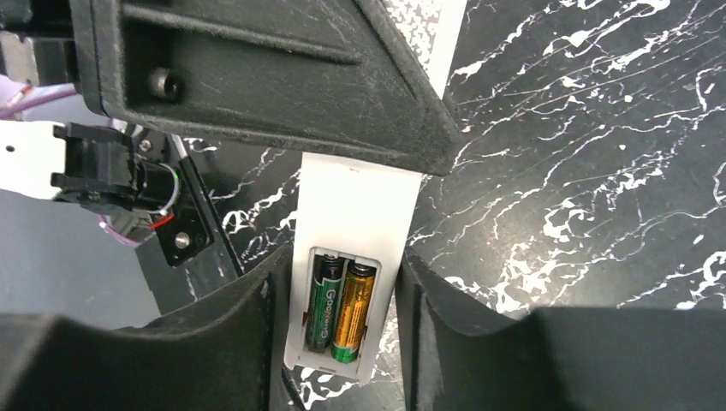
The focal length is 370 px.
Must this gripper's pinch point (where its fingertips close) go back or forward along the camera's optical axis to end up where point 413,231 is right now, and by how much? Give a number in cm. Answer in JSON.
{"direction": "forward", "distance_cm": 24.5}

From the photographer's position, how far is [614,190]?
34.8cm

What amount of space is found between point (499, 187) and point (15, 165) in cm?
44.5

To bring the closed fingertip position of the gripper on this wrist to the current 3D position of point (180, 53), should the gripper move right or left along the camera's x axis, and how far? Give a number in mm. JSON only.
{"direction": "left", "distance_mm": 34}

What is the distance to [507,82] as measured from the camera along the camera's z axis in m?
0.390

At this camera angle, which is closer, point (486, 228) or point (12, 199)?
point (486, 228)

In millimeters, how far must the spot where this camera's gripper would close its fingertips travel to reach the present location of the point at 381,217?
44

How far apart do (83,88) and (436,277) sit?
3.76 inches

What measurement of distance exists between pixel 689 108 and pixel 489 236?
216 mm

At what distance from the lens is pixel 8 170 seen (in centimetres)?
31.8

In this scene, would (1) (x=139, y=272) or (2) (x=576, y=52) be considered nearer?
(2) (x=576, y=52)

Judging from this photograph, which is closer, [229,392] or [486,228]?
[229,392]

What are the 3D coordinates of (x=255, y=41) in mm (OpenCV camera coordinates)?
(-23, -36, 80)

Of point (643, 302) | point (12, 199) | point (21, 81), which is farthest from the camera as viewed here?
point (12, 199)

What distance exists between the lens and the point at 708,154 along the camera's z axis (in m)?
0.332

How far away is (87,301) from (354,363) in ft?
1.732

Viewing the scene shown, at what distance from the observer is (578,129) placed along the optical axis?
36.5 cm

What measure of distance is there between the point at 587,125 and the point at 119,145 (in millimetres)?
472

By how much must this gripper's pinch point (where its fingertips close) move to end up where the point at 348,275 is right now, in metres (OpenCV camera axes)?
(0.003, 0.004, -0.027)

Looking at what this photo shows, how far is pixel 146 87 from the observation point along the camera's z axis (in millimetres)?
82

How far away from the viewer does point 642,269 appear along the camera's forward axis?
13.11 inches

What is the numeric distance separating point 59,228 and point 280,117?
621 millimetres

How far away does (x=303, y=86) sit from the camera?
0.088m

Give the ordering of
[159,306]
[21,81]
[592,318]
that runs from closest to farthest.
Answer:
[592,318] < [21,81] < [159,306]

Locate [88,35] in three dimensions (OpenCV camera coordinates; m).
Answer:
(-0.054, -0.034, 0.072)

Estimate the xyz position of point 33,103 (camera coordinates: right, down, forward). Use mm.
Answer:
(-503, -162, 560)

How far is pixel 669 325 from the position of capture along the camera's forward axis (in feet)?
0.109
